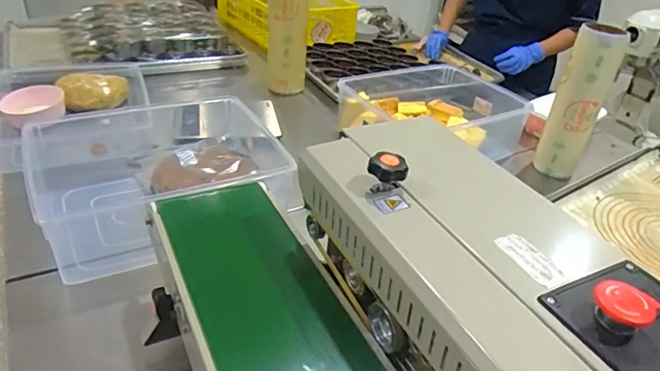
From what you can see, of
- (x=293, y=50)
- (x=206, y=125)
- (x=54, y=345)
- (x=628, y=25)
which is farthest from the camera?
(x=628, y=25)

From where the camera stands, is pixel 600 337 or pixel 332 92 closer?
pixel 600 337

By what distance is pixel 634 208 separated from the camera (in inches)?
38.01

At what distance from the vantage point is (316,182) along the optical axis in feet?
1.731

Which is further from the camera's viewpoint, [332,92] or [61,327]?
[332,92]

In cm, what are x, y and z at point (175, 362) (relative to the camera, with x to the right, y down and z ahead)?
(-18.4, 21.2, 60.6)

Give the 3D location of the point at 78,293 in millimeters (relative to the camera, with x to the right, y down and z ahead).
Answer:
(-335, 144, 678)

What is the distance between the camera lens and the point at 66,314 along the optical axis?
0.654 m

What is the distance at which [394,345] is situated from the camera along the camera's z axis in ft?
1.522

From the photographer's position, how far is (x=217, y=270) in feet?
1.885

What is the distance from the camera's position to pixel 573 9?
1.491m

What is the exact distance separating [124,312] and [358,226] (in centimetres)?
38.1

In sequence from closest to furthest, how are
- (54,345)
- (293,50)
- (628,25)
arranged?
1. (54,345)
2. (293,50)
3. (628,25)

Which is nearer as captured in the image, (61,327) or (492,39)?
(61,327)

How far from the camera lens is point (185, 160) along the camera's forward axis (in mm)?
905

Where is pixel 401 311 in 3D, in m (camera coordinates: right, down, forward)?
(0.059, 0.104, 0.414)

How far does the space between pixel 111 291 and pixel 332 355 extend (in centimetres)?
34.2

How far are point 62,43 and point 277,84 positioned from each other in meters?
0.588

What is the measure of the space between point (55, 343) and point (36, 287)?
10.0cm

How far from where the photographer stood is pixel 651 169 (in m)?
1.096

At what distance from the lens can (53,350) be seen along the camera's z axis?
24.25 inches

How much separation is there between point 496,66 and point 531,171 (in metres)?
0.570

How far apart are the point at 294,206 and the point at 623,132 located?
2353 mm
